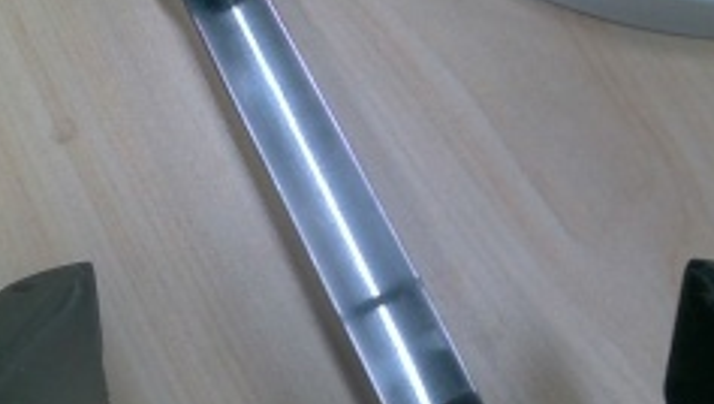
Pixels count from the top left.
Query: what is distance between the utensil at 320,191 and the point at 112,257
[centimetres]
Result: 4.4 centimetres
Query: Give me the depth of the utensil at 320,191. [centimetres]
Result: 13.5 centimetres
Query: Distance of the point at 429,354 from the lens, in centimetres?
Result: 12.4 centimetres
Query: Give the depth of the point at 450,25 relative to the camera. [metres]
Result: 0.152 metres
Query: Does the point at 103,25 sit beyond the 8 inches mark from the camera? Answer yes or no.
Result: No
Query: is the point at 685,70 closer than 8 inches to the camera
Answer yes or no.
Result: Yes
